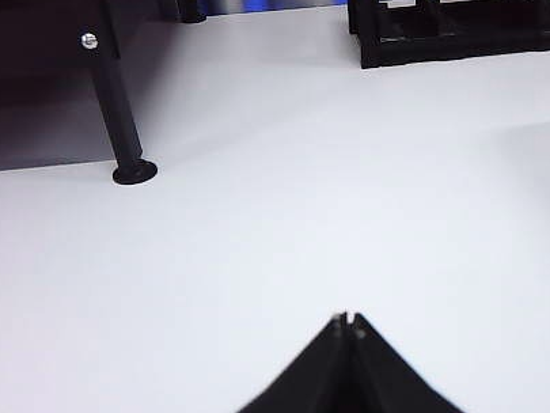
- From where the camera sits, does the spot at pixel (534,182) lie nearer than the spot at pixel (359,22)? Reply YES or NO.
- YES
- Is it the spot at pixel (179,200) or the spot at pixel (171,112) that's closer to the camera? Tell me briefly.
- The spot at pixel (179,200), by the look of it.
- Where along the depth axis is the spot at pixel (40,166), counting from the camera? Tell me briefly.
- About 0.451 m.
